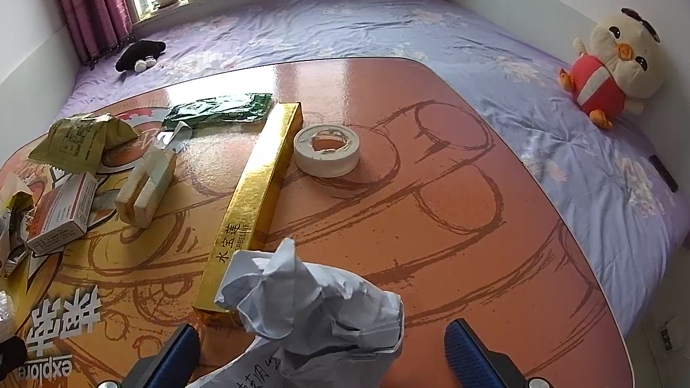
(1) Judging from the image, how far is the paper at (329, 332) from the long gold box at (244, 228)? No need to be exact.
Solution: 3 inches
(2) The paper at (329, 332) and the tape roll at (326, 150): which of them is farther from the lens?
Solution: the tape roll
